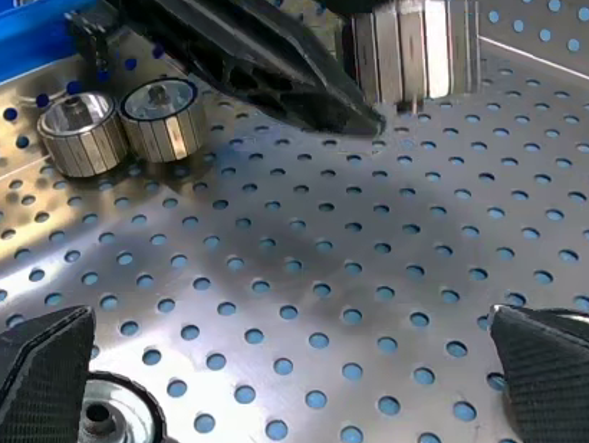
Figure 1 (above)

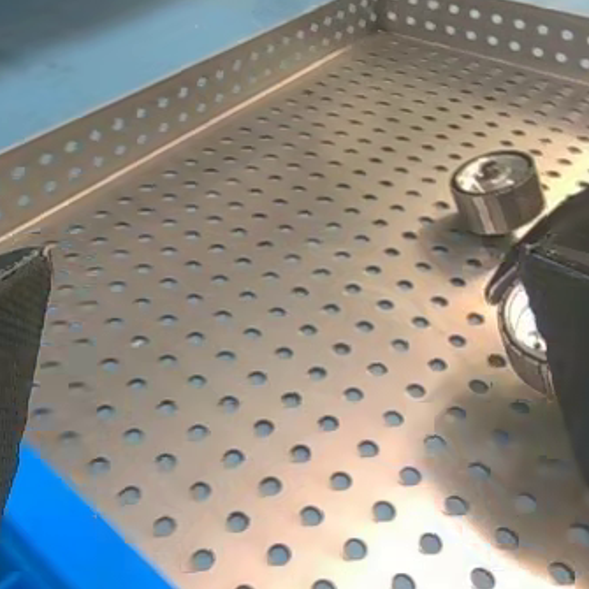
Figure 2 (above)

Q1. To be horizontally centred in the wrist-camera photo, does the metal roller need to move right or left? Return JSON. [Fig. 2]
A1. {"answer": "left"}

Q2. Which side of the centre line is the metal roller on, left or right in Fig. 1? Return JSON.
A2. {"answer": "left"}

